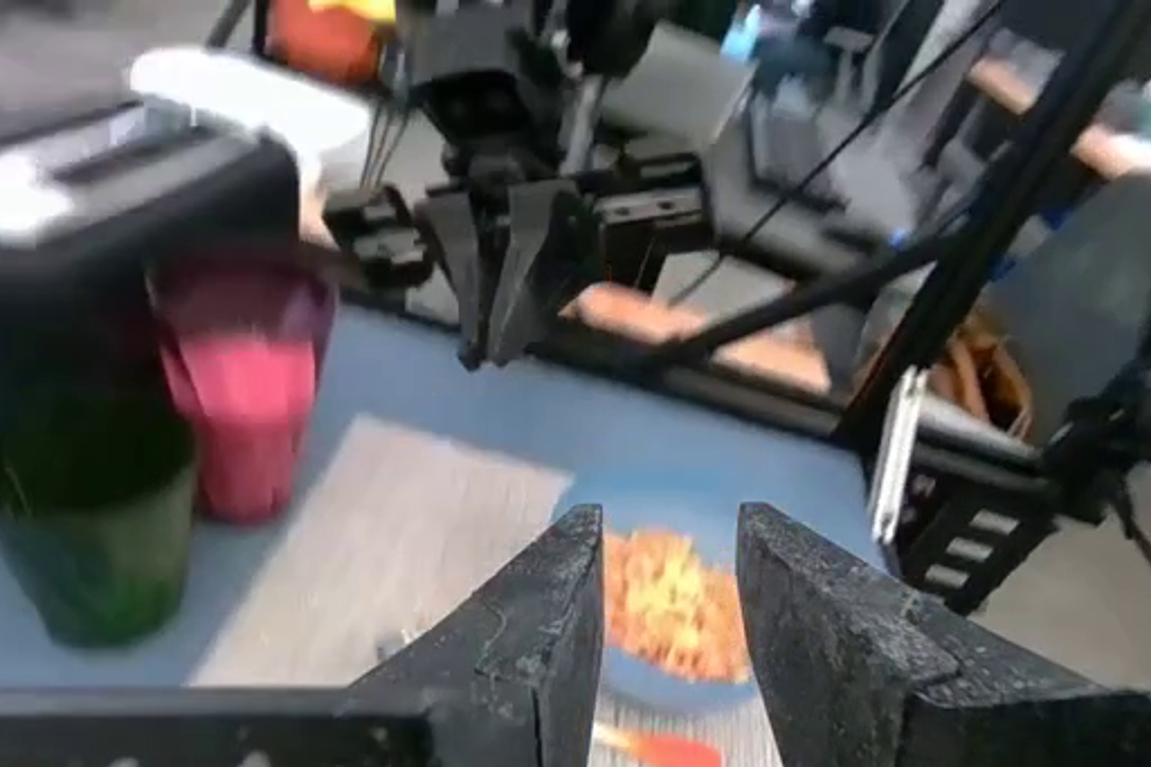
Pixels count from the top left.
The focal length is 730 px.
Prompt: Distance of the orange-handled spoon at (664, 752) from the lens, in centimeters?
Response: 40.4 cm.

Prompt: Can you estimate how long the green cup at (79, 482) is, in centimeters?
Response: 11.9 cm.

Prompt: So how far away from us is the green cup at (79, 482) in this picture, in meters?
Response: 0.360 m.

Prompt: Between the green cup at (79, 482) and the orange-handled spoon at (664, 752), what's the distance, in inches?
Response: 13.2 in.

